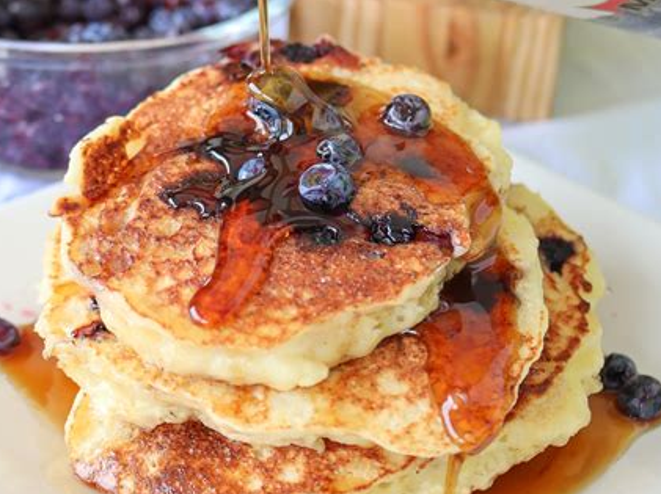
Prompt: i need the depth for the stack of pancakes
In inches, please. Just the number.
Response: 13.7

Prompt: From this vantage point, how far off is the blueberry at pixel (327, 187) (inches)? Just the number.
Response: 14.3

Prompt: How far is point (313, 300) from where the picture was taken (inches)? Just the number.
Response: 13.8

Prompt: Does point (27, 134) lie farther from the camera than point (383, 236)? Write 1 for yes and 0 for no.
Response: 1

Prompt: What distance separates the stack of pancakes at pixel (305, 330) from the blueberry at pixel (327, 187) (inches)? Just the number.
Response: 1.3

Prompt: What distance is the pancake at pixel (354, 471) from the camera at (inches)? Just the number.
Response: 14.0

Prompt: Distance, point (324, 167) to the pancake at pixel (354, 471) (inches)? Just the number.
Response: 2.6

